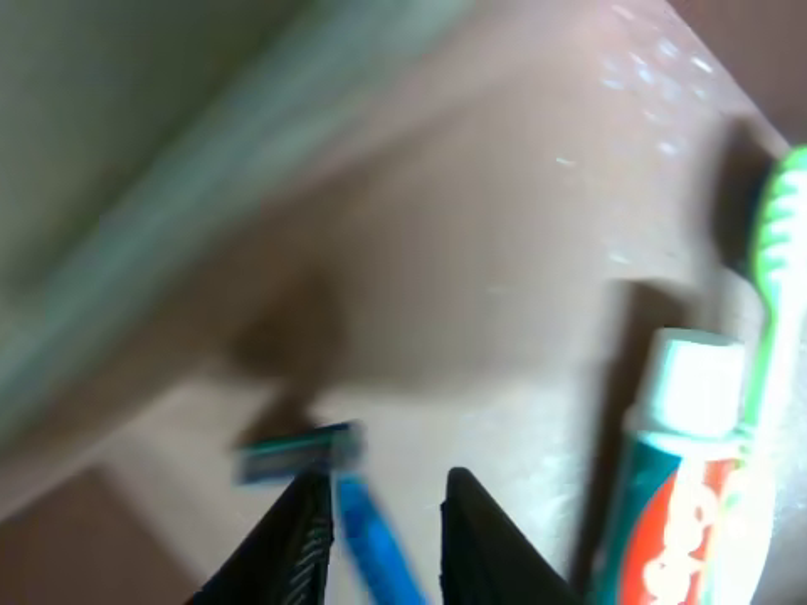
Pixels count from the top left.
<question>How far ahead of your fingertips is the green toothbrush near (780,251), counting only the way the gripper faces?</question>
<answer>Around 3.7 cm to go.</answer>
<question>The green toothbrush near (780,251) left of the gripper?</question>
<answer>nope</answer>
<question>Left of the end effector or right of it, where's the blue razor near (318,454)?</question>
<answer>Left, I think.</answer>
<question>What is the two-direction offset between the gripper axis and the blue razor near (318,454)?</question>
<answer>The gripper should go 1.3 cm to the left and 2.5 cm down.</answer>
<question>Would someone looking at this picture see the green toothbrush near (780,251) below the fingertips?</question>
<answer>Nope.</answer>
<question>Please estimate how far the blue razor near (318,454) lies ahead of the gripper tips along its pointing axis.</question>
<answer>About 3.9 cm.</answer>
